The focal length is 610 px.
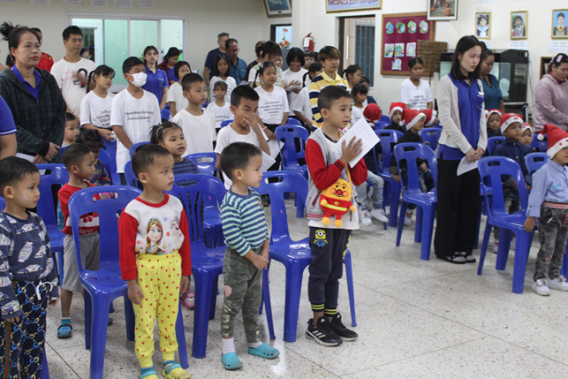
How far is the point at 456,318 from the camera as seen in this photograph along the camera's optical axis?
3.51m

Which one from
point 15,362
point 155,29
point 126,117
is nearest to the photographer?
point 15,362

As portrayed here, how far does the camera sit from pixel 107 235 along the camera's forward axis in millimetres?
2955

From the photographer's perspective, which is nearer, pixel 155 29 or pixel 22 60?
pixel 22 60

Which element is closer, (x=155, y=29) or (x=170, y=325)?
(x=170, y=325)

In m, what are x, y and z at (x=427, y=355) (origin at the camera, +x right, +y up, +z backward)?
(0.71, -0.82, -3.02)

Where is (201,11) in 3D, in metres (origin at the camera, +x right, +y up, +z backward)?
(-1.58, 3.44, -11.73)

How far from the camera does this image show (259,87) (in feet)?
19.6

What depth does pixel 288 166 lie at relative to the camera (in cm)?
594

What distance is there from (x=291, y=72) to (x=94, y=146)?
3.45 m

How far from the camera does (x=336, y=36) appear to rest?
10870mm

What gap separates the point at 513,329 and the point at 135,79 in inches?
127

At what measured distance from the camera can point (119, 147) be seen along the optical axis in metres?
4.74

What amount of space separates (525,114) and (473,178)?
3.95 m

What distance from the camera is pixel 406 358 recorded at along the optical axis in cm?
300

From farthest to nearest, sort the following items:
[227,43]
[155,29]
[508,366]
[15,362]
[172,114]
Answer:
[155,29]
[227,43]
[172,114]
[508,366]
[15,362]

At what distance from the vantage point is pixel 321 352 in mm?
3060

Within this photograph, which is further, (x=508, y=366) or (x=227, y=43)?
(x=227, y=43)

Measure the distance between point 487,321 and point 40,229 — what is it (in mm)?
2427

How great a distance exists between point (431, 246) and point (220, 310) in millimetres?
2127

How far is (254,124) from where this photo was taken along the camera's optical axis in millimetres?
3953

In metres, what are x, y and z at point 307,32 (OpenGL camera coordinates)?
(0.45, 2.97, -11.48)

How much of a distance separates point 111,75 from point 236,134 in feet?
5.45
